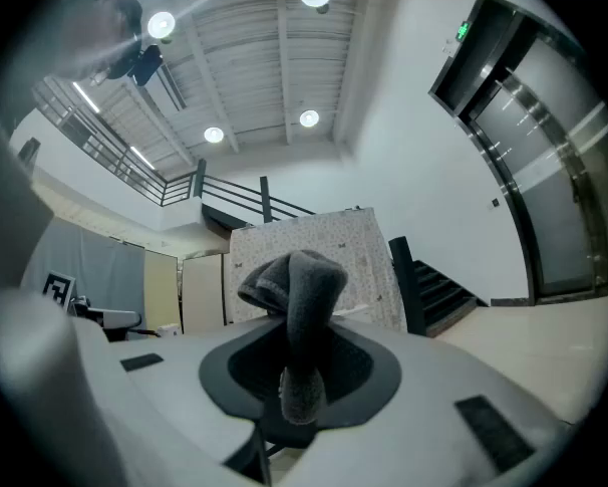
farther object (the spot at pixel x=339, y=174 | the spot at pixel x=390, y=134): The spot at pixel x=339, y=174.
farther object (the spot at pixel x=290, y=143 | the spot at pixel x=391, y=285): The spot at pixel x=290, y=143.
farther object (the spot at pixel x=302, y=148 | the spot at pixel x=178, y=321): The spot at pixel x=302, y=148.
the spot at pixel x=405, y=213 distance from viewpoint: 278cm.
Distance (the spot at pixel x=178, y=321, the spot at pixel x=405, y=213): 458cm.
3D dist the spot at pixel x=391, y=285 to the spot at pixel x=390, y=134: 306cm.
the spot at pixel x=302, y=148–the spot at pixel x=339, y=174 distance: 151cm.
